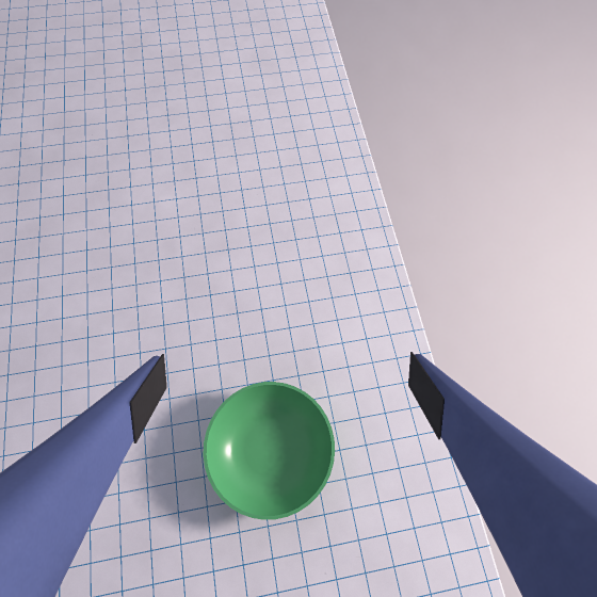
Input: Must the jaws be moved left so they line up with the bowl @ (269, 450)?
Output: Yes.
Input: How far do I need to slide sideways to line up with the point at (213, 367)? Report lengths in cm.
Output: 7.8 cm to the left or so.
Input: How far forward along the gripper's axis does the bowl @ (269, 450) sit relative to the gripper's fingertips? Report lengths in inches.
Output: Around 9.6 in to go.
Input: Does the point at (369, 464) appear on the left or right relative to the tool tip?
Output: I'm going with right.
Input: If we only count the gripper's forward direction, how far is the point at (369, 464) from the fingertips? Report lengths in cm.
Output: 23.8 cm along the approach axis.
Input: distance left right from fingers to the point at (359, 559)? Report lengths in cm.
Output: It's 6.3 cm to the right.
